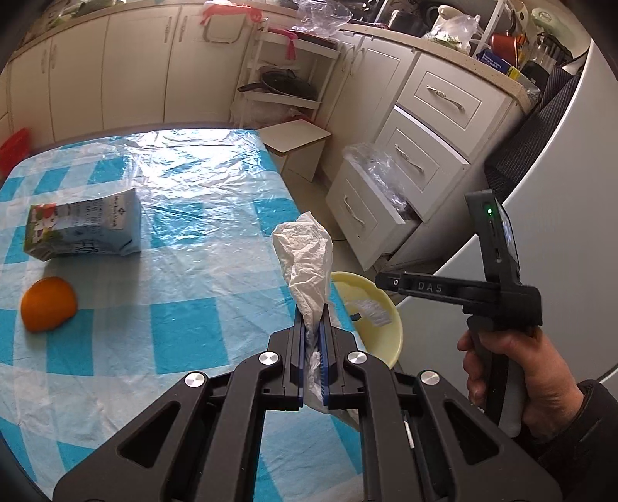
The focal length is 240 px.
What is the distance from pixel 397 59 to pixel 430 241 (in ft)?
2.08

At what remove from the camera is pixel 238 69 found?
0.86m

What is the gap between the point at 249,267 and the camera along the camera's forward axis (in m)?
0.20

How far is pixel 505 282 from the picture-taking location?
0.12 metres

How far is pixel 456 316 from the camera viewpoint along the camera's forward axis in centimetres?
40.4

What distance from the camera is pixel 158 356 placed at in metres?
0.13

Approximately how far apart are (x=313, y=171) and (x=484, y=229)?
0.97m

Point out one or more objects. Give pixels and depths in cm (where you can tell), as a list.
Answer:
- crumpled white tissue (305, 262)
- blue-checked table (185, 331): 14.9 cm
- orange peel (48, 303)
- milk carton (83, 226)

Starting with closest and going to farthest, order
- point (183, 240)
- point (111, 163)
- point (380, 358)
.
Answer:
point (183, 240) → point (111, 163) → point (380, 358)

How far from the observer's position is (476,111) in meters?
0.39

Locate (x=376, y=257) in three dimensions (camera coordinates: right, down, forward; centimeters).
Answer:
(20.3, 1.8, 68.5)

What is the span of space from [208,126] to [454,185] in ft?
3.84

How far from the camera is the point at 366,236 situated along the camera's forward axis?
0.69 meters

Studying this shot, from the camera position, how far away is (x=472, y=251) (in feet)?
1.18

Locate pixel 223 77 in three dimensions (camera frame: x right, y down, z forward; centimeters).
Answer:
(-40.3, -83.8, 86.8)

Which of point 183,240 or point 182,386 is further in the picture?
point 183,240

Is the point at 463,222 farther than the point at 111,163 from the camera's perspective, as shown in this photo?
Yes

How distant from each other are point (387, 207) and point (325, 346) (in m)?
0.58
